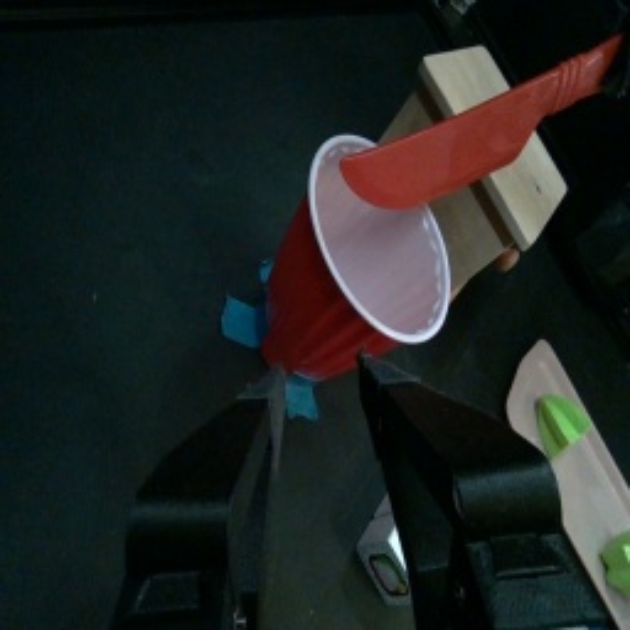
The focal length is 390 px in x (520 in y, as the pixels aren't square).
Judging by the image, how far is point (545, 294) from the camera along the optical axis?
57.0cm

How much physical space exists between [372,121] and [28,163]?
37.6cm

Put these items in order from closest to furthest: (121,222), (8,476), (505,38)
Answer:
(8,476) → (121,222) → (505,38)

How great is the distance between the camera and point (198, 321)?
0.290 metres

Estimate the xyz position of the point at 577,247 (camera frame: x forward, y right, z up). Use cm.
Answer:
(66.4, 45.3, 9.2)

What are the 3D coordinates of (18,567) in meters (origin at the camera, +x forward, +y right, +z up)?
(0.199, -0.155, -0.097)

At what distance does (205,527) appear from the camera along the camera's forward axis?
0.069 meters

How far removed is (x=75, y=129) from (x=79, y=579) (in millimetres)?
236

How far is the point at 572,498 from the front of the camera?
0.438 meters

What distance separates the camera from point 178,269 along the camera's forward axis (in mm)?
295

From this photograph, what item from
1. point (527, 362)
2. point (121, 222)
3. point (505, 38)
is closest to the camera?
point (121, 222)

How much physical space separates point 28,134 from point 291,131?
23.2cm

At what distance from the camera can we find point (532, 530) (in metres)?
0.073

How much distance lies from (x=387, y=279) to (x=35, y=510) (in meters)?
0.244

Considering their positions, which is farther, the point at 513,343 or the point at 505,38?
the point at 505,38

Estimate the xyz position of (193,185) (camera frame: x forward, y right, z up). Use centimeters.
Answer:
(32.7, -10.4, 8.4)

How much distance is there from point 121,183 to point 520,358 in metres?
0.464

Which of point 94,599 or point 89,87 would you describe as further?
point 89,87

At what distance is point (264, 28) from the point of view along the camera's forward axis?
448 millimetres

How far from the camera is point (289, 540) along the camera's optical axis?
0.273m

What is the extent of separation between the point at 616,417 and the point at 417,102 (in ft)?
1.527

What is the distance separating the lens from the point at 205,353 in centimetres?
28.5

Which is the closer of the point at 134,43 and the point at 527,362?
the point at 134,43
